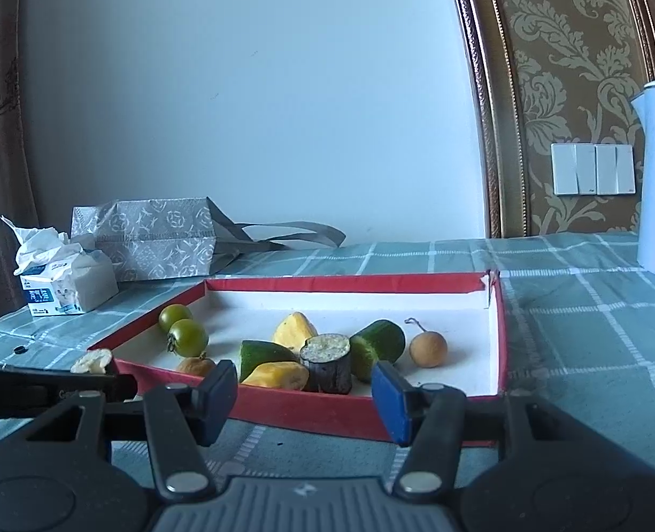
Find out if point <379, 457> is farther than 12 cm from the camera Yes
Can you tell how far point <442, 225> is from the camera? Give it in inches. 29.4 in
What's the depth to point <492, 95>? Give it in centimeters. 58.1 cm
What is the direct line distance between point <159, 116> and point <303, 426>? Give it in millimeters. 859 mm
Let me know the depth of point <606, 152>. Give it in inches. 21.7 in
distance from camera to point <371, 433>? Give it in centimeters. 20.4 cm
